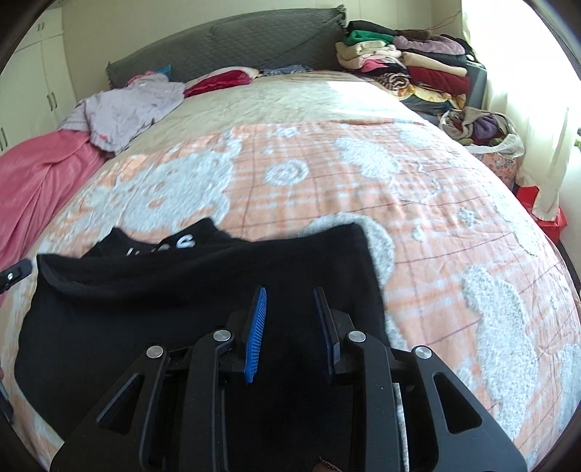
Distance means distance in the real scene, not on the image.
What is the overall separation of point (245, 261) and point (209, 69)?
188.4 cm

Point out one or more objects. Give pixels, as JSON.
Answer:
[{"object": "grey headboard", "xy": [225, 44]}]

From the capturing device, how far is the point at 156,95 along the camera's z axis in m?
0.930

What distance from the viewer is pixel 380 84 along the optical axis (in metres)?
1.019

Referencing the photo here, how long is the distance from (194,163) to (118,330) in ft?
0.992

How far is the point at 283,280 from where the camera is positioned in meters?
0.152

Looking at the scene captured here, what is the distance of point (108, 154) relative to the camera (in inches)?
20.65

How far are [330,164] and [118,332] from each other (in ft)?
1.055

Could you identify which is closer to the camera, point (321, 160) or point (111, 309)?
point (111, 309)

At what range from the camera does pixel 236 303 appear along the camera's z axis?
152 mm

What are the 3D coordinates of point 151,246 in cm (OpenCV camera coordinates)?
(-14.9, 0.9, 20.9)

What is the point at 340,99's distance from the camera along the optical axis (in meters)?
0.603

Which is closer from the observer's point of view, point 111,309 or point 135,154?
point 111,309

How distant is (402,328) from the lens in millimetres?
140

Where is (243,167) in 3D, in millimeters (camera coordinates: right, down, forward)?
(-69, -108, 323)

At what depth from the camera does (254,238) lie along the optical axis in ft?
0.718

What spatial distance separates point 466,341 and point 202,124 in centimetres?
70.9

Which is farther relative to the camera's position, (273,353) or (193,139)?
(193,139)
